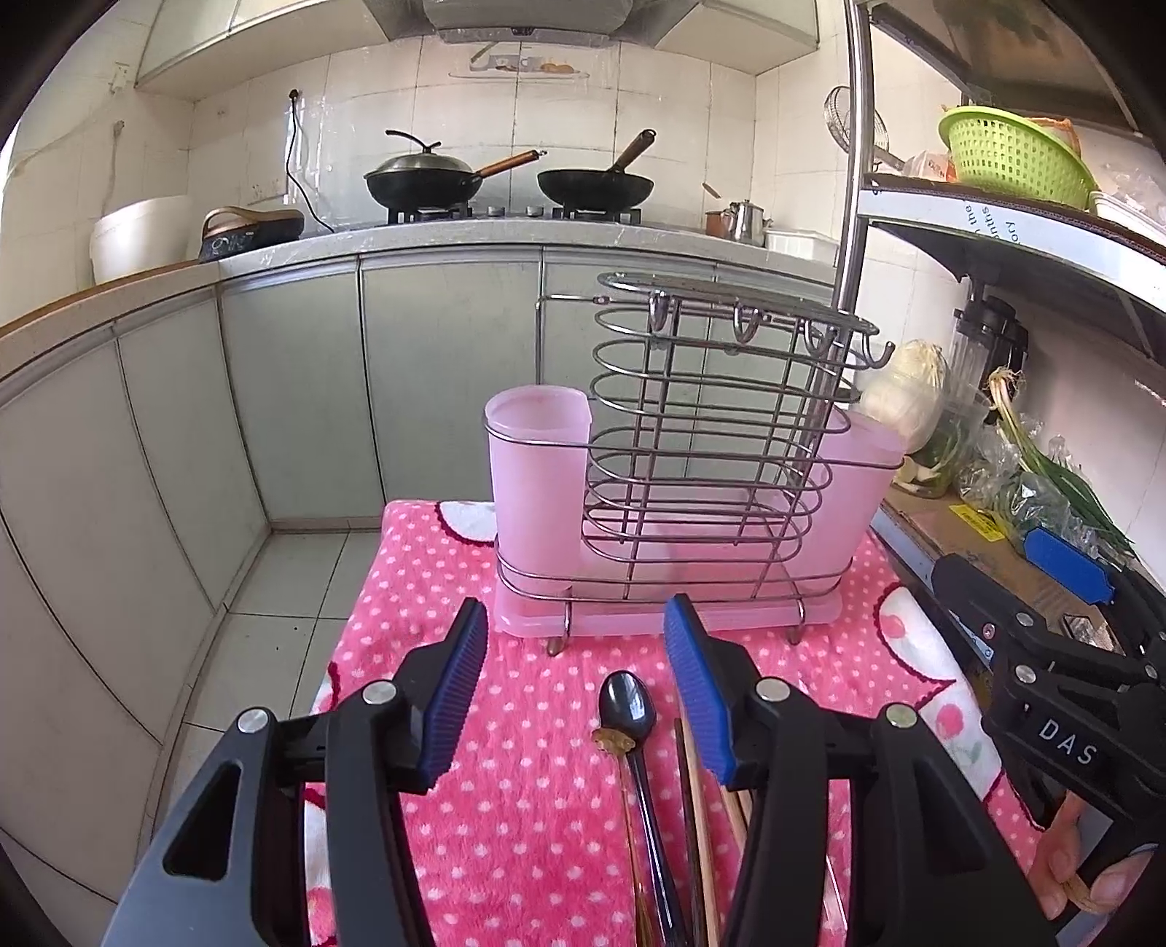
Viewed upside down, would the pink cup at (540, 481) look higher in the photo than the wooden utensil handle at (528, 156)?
yes

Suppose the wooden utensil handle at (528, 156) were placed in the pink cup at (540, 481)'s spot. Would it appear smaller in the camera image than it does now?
no

